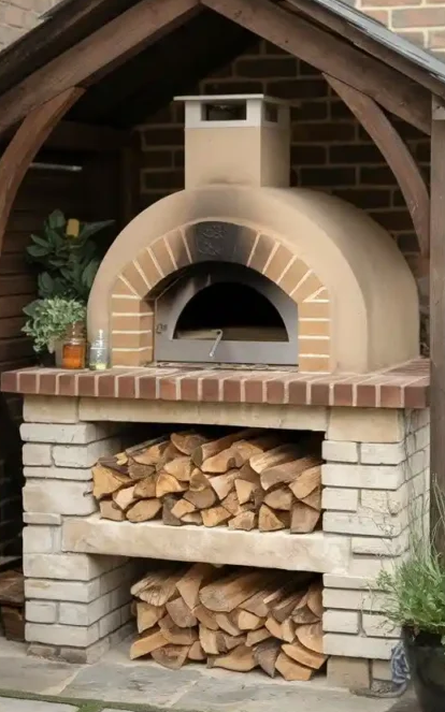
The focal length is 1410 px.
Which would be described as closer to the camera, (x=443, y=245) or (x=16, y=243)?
(x=443, y=245)

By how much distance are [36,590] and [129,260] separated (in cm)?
147

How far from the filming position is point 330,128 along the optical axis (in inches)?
279

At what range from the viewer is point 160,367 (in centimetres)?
601

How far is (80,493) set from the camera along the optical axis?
5.95 meters

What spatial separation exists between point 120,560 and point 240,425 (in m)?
0.97

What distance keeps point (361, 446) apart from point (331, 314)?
0.56m

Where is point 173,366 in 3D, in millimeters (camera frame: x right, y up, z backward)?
(-210, -46, -6041)

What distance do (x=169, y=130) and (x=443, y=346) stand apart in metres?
2.51

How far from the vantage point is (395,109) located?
5467 millimetres

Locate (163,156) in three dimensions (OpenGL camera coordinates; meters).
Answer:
(-0.31, 1.05, -7.38)

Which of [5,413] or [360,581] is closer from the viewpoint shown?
[360,581]

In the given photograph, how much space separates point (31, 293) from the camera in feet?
22.8

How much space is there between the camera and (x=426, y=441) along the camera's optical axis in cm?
597

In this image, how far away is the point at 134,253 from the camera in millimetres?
5949

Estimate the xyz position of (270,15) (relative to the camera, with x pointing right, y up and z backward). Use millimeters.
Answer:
(192, 1367, -5599)

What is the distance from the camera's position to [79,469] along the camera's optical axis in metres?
5.95

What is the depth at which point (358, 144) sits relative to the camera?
7043 millimetres

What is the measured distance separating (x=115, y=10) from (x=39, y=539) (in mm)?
2255

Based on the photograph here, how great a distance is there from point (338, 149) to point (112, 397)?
203 cm
